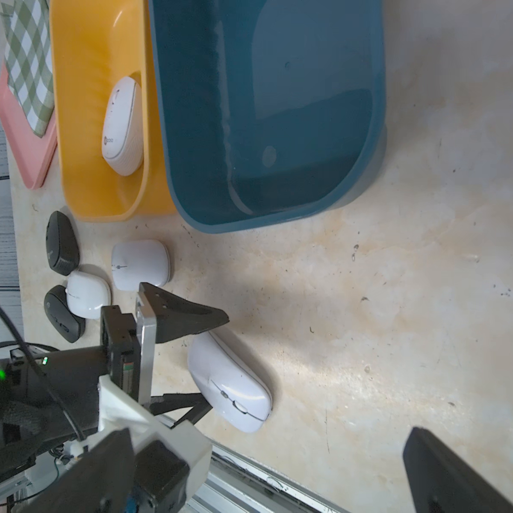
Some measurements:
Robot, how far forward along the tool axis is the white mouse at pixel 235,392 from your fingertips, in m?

0.134 metres

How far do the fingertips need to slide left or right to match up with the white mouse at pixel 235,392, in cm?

3.6 centimetres to the left

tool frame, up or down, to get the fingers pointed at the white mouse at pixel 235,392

down

